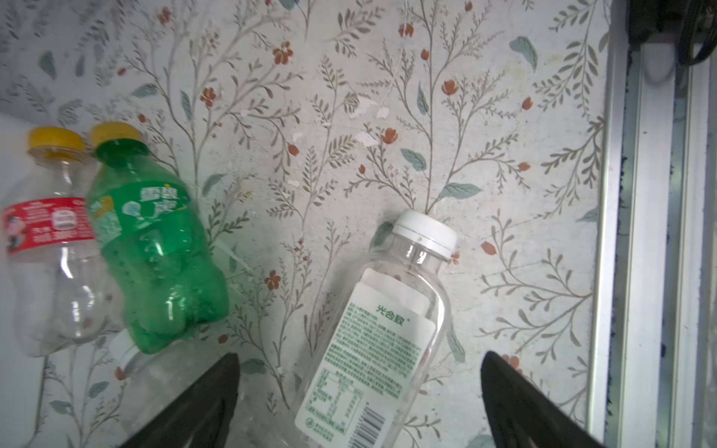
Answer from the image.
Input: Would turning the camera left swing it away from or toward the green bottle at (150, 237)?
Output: Toward.
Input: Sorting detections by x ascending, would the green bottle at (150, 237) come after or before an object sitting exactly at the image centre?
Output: Before.
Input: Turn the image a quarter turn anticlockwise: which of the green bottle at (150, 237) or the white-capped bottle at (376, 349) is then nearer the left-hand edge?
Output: The green bottle.
